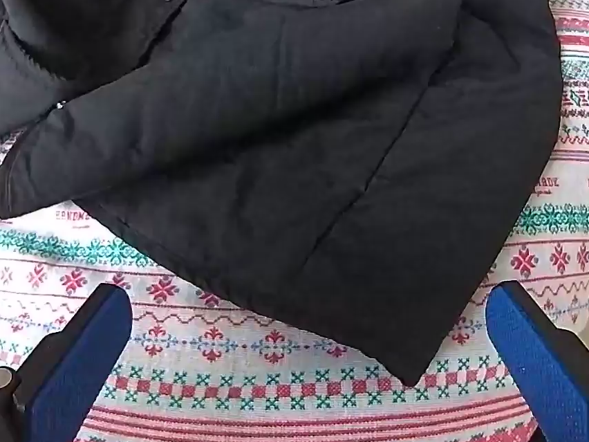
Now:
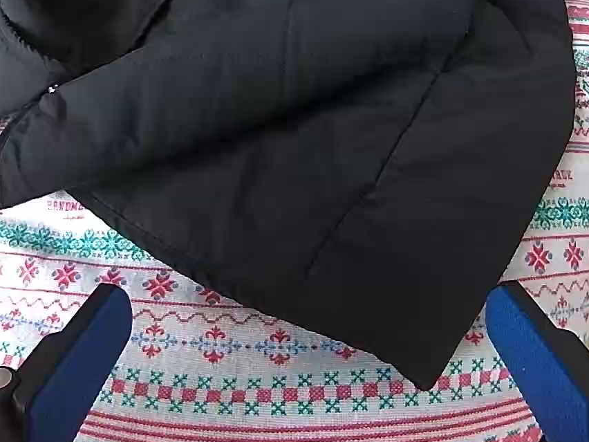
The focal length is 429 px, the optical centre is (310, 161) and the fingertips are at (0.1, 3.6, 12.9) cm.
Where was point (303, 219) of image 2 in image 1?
[296, 226]
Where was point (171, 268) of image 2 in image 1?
[173, 274]
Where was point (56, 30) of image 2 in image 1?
[63, 48]
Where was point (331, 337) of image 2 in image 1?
[323, 336]
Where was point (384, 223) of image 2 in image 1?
[372, 227]
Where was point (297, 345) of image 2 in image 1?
[291, 345]
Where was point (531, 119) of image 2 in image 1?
[516, 128]
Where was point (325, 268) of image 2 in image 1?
[316, 271]
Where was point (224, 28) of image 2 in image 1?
[222, 46]
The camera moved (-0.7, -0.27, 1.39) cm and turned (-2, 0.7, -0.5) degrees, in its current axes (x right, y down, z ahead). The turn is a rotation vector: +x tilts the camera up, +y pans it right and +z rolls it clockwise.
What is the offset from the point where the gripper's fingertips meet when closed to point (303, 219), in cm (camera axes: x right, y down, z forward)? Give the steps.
In image 1: (296, 226)
Lens distortion: small
With the camera's turn undone = (296, 226) rotated by (2, -0.7, 0.5) degrees = (290, 211)
Shift in x = 290 − 303 = -13 px
Pixels from centre = 290 − 310 = -20 px
Depth = (focal length × move right − pixels from centre × move ahead) ÷ shift = (429 × (-0.7) − (-20) × 1.39) ÷ (-13) = (-300.3 − (-27.8)) ÷ (-13) = -272.5 ÷ (-13) = 21.0 cm
Right of the camera = (x − centre x) × depth ÷ focal length = (303 − 310) × 21.0 ÷ 429 = -0.3 cm
Down from the camera = (y − centre y) × depth ÷ focal length = (219 − 161) × 21.0 ÷ 429 = 2.8 cm
Offset = (right, down, depth) − fingertips = (-0.3, 2.8, 21.0) − (0.1, 3.6, 12.9) = (-0.4, -0.8, 8.1) cm
Would closing now pinch that exact spot? no
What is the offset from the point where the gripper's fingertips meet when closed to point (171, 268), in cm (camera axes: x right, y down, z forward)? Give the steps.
In image 1: (173, 274)
Lens distortion: small
With the camera's turn undone = (173, 274) rotated by (2, -0.7, 0.5) degrees = (167, 257)
Shift in y = 257 − 268 = -11 px
Pixels from centre = 257 − 161 = 96 px
Depth = (focal length × move down − pixels from centre × move ahead) ÷ shift = (429 × (-0.27) − 96 × 1.39) ÷ (-11) = (-115.83 − 133.44) ÷ (-11) = -249.27 ÷ (-11) = 22.7 cm
Right of the camera ≈ -7.8 cm
Down from the camera ≈ 6.0 cm
Offset = (right, down, depth) − fingertips = (-7.8, 6.0, 22.7) − (0.1, 3.6, 12.9) = (-7.9, 2.4, 9.8) cm
Would closing now pinch that exact spot? no
